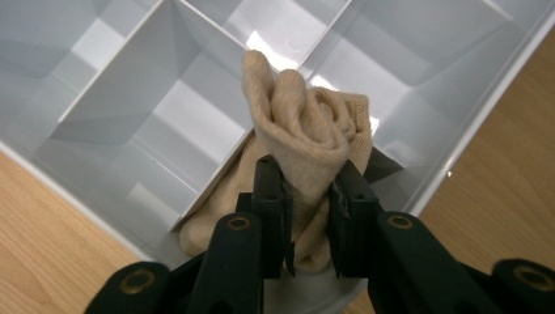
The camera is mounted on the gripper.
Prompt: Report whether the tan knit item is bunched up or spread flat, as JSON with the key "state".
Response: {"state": "bunched up"}

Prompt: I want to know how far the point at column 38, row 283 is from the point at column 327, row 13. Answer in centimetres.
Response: 23.2

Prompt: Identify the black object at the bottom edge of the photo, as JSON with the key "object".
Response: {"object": "gripper"}

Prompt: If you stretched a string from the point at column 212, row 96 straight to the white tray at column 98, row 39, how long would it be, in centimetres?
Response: 7.6

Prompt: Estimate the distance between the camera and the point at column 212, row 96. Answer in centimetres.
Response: 16.7

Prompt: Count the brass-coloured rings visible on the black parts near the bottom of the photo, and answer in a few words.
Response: four rings

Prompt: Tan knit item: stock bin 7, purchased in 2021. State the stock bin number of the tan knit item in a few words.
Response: bin 7

